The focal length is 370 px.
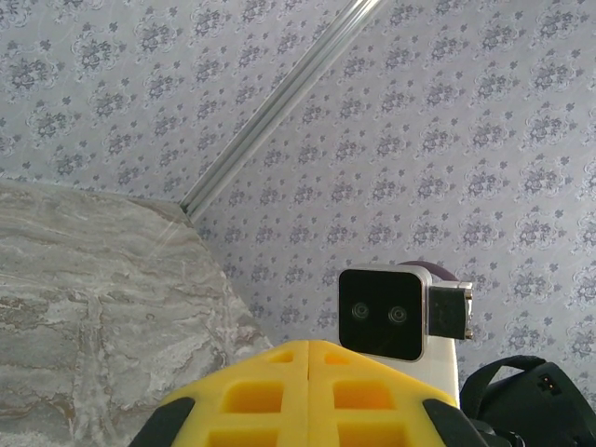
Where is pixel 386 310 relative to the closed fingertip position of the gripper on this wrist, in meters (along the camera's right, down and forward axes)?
(0.037, 0.003, 0.064)

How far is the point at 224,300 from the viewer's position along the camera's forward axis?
72.5cm

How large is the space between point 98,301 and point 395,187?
0.518 m

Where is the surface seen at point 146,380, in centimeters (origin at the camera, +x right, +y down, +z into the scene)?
(-19.6, 20.6, 47.6)

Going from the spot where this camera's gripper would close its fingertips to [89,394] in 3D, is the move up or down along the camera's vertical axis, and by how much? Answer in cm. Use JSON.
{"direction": "down", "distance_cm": 16.1}

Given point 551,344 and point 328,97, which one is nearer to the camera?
point 551,344

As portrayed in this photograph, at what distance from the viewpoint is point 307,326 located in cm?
72.3

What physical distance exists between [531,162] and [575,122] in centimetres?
7.8

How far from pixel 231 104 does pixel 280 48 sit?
0.147 meters

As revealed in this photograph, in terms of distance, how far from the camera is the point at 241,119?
802 millimetres

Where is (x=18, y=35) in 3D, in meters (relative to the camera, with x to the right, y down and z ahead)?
(-0.338, -0.228, 0.440)

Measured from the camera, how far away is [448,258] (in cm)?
60.7

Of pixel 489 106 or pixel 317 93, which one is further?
pixel 317 93

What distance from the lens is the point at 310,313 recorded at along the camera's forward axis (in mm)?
719

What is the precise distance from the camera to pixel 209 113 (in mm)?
731

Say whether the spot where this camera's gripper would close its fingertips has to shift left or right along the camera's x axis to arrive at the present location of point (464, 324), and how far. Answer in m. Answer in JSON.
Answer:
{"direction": "right", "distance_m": 0.068}

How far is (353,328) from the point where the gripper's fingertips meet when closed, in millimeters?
72

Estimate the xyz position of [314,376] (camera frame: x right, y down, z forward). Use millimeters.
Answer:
(4, 30, 71)

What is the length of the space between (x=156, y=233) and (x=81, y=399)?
365 mm

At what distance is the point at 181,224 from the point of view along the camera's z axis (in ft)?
2.653

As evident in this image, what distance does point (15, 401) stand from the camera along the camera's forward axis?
36.0 cm

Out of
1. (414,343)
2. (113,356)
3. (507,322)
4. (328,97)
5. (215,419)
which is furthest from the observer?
(328,97)

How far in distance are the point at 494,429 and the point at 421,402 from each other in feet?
0.524

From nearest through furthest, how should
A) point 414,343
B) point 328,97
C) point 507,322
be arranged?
point 414,343
point 507,322
point 328,97

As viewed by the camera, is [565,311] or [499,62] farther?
[499,62]

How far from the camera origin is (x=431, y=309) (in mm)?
156

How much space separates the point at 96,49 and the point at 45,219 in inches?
10.15
